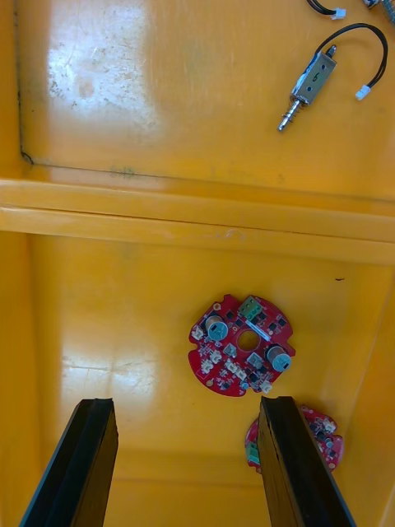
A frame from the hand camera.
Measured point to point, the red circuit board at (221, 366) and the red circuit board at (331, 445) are 13.9 cm apart.
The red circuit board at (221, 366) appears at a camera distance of 27.5 cm.
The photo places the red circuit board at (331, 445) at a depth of 30.2 cm.
